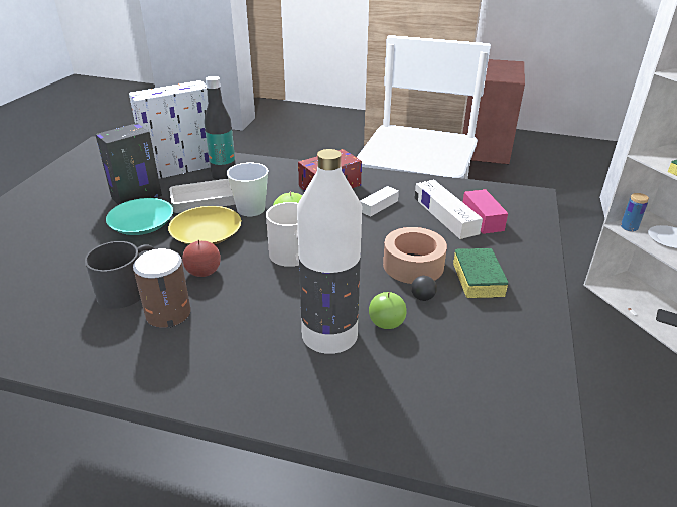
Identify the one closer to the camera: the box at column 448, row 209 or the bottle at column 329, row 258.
Looks like the bottle.
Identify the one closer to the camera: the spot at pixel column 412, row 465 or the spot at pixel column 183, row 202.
Looks like the spot at pixel column 412, row 465.
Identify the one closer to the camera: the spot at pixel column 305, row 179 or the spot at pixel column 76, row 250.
Looks like the spot at pixel column 76, row 250.
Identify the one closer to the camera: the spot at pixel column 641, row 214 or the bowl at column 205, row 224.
Looks like the bowl at column 205, row 224.
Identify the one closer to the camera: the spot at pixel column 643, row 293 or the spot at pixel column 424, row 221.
Looks like the spot at pixel column 424, row 221.
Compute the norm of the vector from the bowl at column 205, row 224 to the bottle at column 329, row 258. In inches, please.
Roughly 18.9 inches.
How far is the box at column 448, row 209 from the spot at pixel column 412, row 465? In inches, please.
About 22.6 inches.
